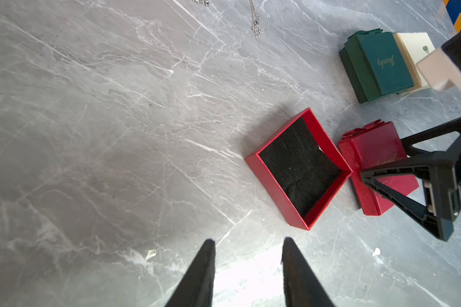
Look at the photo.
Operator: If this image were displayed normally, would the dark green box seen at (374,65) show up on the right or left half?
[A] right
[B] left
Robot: A
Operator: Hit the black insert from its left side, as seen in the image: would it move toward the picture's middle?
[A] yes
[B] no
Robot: B
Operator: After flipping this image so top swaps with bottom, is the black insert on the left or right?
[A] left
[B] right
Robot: B
